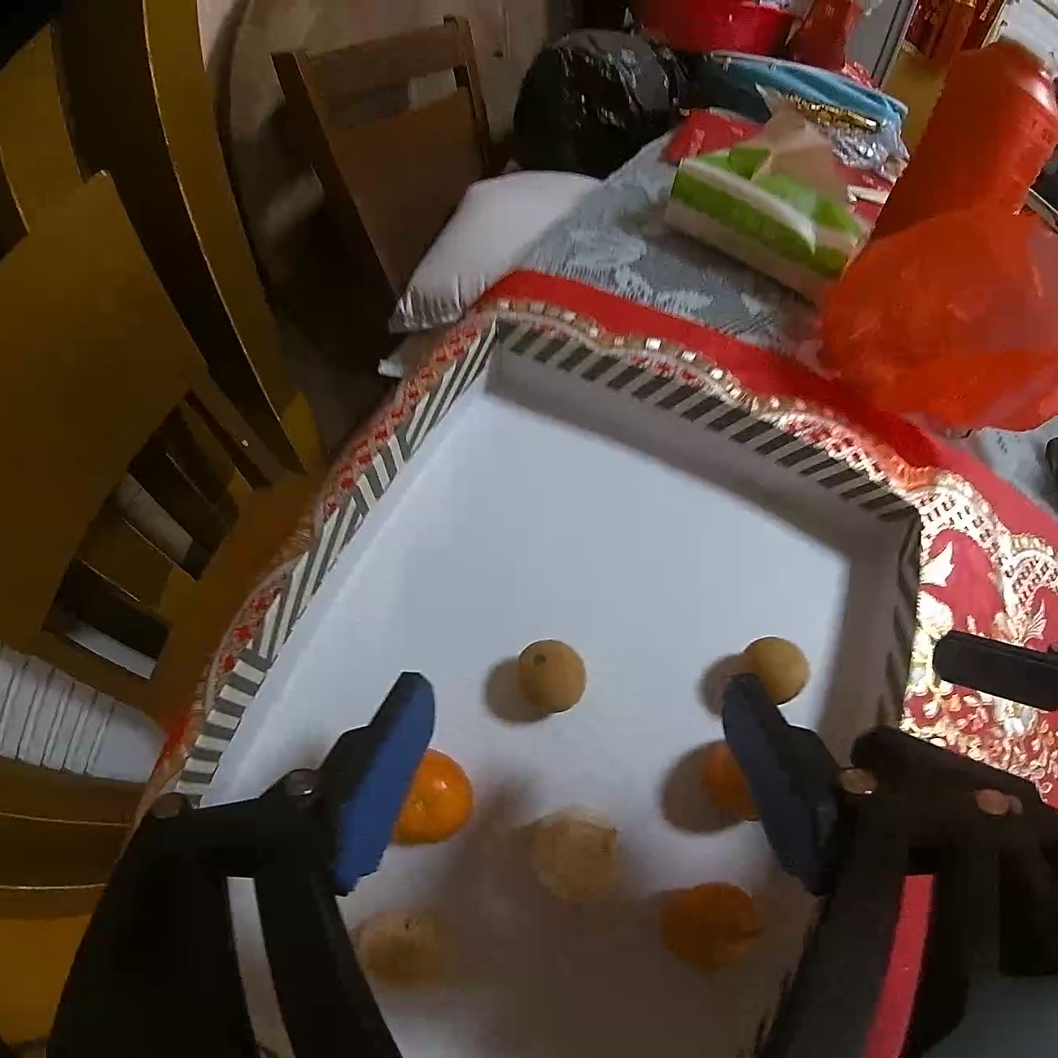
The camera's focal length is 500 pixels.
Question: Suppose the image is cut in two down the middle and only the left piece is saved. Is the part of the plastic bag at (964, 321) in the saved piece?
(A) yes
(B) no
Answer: B

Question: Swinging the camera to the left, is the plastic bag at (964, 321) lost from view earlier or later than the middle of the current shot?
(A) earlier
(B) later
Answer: A

